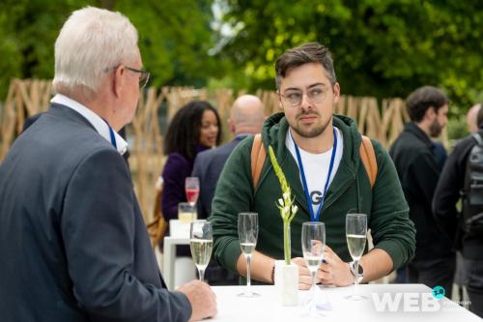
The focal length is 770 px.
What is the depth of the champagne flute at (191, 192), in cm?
615.2
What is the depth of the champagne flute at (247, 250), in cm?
320.7
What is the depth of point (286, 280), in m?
2.99
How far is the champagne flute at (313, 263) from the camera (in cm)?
297.9
